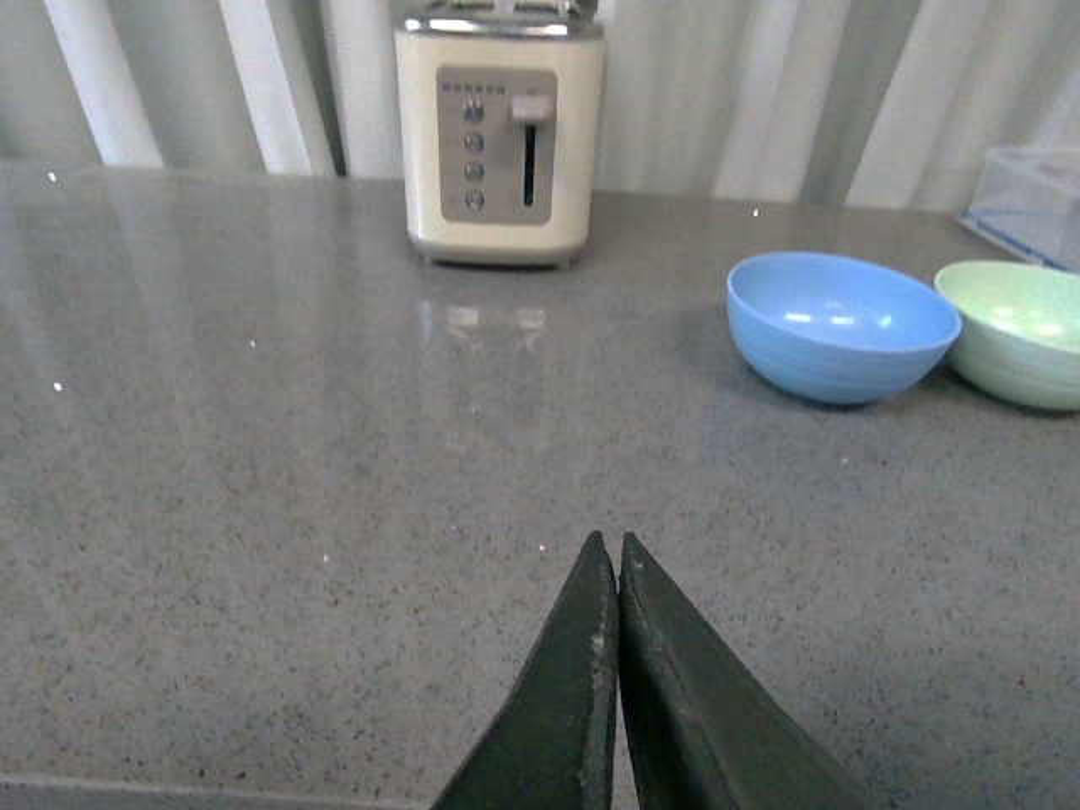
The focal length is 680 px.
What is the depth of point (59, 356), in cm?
42.0
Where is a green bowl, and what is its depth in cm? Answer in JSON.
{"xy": [1018, 345], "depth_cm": 37.1}
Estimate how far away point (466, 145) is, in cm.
48.1
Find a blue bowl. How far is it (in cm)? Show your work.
Location: (861, 353)
Edges: (728, 303), (943, 356)
Size in the image = √((943 - 728)² + (356 - 303)²) = 221 px
Real size ≈ 11.6 cm
Distance from the camera = focal length × real size / size in the image = 680 × 11.6 / 221 = 35.7 cm
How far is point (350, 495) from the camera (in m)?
0.318
